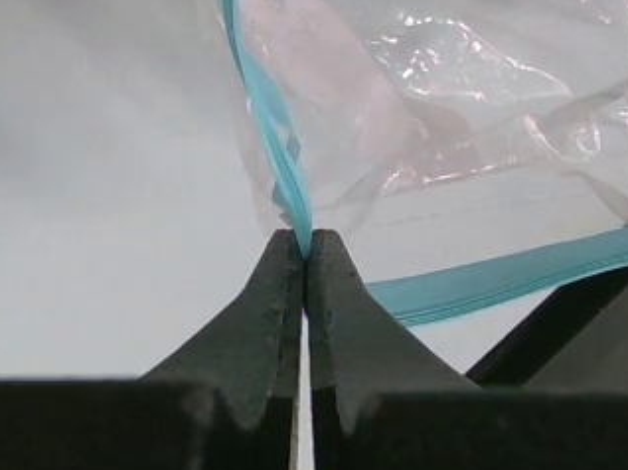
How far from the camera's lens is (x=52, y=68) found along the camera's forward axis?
0.659ft

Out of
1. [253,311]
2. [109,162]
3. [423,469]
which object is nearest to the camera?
[423,469]

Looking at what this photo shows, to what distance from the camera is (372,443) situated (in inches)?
1.43

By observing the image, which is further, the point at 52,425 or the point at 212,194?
the point at 212,194

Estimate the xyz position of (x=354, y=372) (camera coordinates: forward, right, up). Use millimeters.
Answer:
(84, 4, -14)

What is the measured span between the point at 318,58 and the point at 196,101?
0.153ft

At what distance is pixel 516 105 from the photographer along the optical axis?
11.23 inches

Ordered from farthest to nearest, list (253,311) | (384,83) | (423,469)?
1. (384,83)
2. (253,311)
3. (423,469)

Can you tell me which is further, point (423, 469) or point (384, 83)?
point (384, 83)

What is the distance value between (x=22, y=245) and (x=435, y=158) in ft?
0.473

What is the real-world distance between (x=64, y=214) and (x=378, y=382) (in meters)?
0.162

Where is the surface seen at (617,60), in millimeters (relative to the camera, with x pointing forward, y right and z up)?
(298, 118, 69)

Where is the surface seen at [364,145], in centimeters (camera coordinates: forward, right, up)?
(26.8, 1.7, 3.2)

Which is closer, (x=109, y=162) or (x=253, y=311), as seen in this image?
(x=253, y=311)

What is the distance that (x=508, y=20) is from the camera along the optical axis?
0.896 feet

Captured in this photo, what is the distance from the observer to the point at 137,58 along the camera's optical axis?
21.1cm

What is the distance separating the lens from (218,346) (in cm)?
9.2

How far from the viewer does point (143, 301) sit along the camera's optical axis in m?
0.247

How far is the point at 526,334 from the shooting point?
0.375 m

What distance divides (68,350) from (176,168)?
0.066 m

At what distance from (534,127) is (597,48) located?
41mm

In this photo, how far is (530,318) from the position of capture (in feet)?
1.220

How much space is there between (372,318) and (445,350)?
250mm
